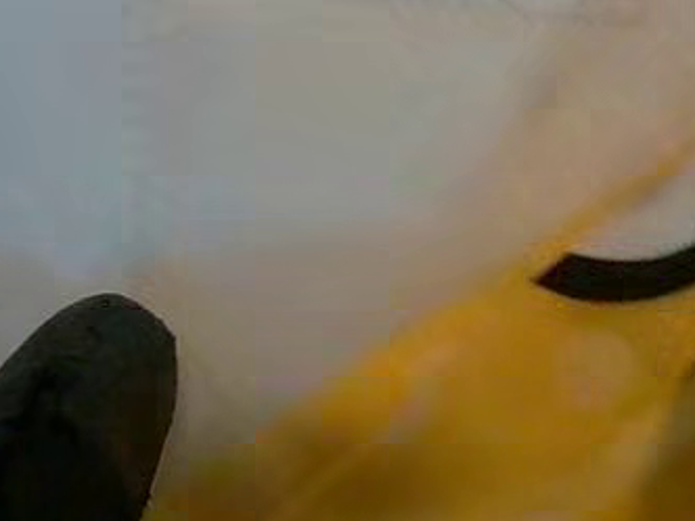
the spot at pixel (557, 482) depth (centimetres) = 10.5
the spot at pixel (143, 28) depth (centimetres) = 11.3
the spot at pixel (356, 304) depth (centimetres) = 11.2
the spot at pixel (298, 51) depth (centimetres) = 11.3
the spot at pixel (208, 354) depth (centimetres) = 11.1
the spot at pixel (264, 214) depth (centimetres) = 11.0
